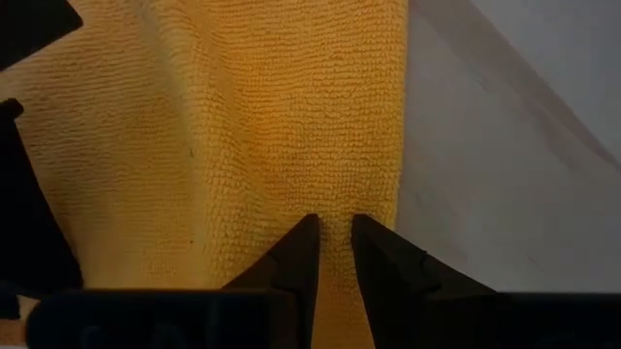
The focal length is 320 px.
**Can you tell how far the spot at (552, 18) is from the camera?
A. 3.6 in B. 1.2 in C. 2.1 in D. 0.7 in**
A

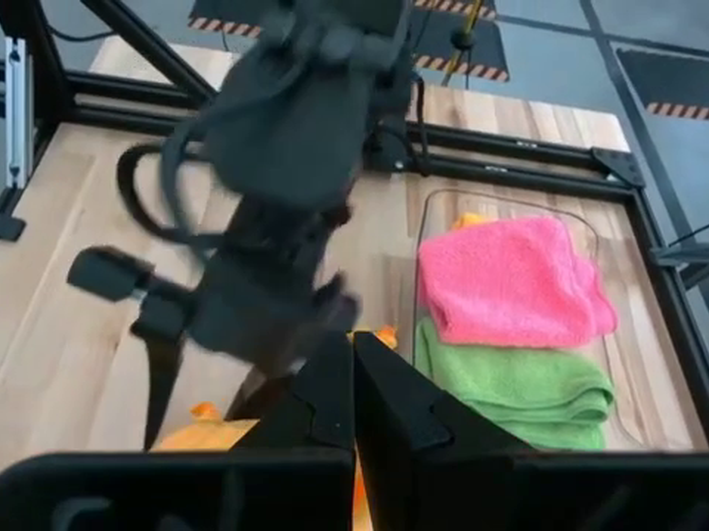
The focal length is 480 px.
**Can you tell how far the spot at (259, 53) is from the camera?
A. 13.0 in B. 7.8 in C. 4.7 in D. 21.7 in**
B

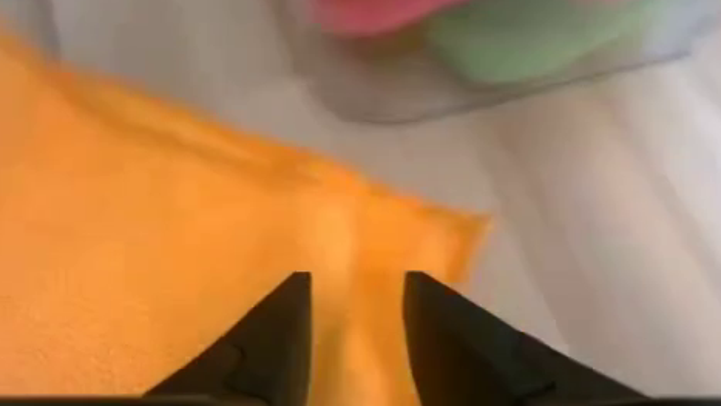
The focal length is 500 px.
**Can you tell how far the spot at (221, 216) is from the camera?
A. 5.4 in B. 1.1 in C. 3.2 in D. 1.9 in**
A

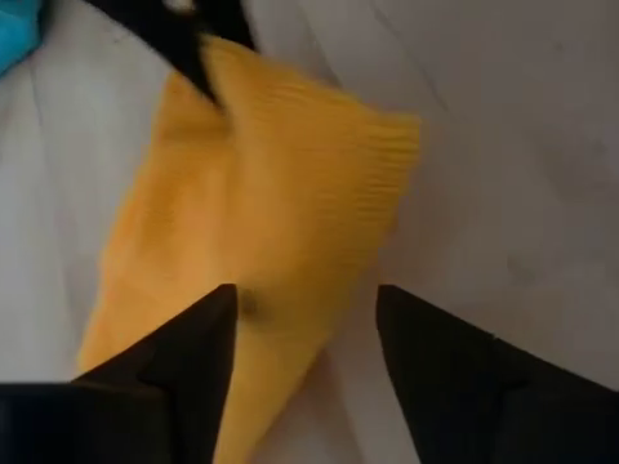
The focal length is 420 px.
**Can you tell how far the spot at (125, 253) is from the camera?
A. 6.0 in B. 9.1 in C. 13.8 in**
A

